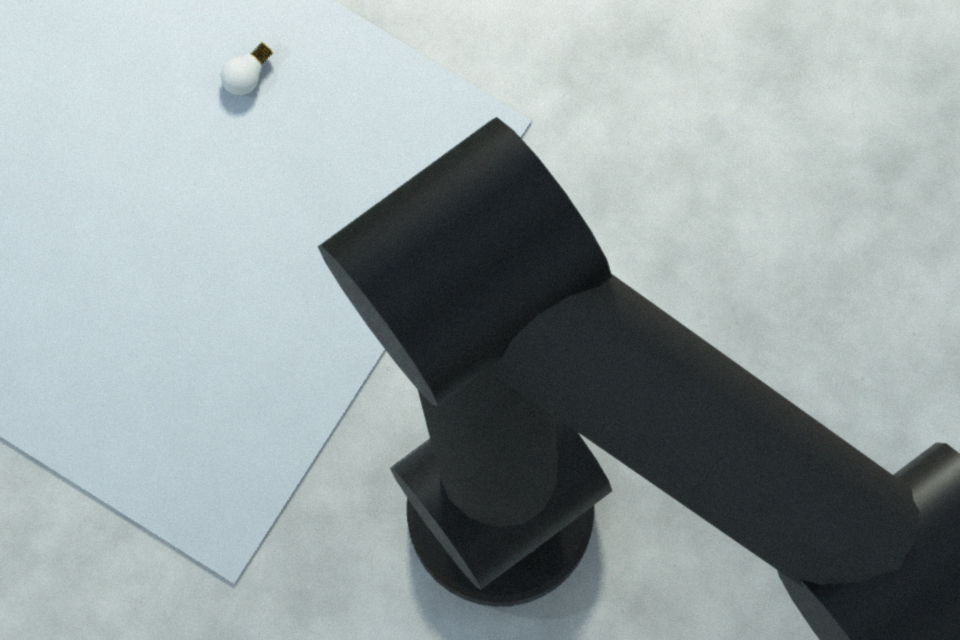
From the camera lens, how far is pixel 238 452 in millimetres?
2385

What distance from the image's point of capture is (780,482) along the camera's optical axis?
1712 millimetres

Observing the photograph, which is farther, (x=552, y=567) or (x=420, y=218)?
(x=552, y=567)

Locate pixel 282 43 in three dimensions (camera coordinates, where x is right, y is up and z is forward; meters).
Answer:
(-0.132, 0.185, 2.435)

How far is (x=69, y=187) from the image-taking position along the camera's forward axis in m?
2.418

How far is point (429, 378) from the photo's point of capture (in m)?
1.641

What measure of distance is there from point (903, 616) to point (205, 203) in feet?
2.653

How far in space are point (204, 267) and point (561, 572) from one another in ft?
1.031

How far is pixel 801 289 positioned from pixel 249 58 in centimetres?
39.7

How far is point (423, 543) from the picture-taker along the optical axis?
92.16 inches

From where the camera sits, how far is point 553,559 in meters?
2.339

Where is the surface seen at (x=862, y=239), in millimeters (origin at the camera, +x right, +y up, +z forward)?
(254, 53, 2412)

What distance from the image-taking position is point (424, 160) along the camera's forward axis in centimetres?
242.0

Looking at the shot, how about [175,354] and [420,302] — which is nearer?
[420,302]

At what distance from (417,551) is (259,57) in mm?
349

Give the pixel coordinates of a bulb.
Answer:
(244, 70)

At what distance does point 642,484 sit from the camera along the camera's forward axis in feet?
7.817

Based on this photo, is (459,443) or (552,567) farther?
(552,567)
